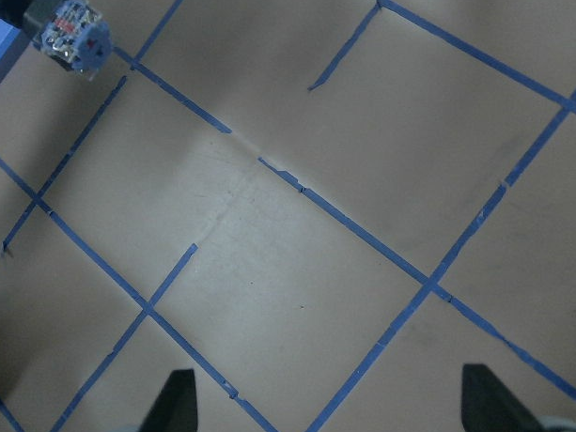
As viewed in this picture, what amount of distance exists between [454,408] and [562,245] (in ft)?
0.658

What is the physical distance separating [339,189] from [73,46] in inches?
12.89

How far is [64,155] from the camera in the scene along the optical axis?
626mm

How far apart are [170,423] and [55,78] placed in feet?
2.197

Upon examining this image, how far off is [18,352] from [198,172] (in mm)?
356

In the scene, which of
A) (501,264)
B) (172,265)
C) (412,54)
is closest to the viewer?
(501,264)

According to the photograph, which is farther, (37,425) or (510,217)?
(37,425)

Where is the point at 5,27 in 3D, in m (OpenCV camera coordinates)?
(-0.442, -0.295, 0.686)

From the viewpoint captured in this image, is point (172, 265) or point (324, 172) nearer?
point (324, 172)

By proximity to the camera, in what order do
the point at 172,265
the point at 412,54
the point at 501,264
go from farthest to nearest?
the point at 172,265 > the point at 412,54 > the point at 501,264

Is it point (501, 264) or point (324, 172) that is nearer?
point (501, 264)

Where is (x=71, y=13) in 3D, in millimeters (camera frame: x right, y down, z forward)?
(-230, -216, 469)

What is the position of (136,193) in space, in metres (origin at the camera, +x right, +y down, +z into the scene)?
(-0.201, -0.029, 0.585)

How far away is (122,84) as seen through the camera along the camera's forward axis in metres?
0.616

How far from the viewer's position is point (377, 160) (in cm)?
50.3

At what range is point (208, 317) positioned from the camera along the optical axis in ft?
1.749

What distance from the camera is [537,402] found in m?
0.426

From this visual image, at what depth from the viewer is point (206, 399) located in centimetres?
52.0

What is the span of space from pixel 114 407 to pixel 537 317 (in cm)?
50.5

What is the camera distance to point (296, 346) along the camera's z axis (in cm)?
49.9

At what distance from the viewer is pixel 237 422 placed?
0.506 meters

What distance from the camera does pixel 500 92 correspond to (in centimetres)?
47.6

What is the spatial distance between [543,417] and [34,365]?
618mm
